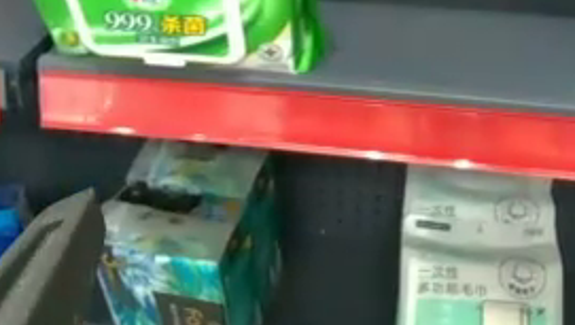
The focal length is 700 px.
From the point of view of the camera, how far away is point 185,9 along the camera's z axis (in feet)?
1.574

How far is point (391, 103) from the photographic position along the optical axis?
1.555 feet

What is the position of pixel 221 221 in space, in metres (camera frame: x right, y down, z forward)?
(-0.067, 0.062, 0.708)

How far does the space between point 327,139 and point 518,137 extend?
0.128 metres

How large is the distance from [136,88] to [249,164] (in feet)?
0.879

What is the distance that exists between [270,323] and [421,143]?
0.453 metres

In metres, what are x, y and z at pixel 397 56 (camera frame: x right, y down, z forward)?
(0.079, -0.075, 0.517)

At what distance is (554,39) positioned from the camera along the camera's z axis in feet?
1.747

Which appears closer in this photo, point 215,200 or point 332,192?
point 215,200

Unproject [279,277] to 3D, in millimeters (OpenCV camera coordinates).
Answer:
(-13, 150, 894)

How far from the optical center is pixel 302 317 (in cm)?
86.0

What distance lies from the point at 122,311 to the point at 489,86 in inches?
19.47

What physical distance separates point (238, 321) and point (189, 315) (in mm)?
56

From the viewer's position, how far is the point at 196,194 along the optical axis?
73.6 centimetres

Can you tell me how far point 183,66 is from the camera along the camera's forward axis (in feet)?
1.697

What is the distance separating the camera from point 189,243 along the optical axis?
694mm

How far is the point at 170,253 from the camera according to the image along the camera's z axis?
694 millimetres

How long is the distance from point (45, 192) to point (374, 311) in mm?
488

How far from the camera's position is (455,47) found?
52.7 cm
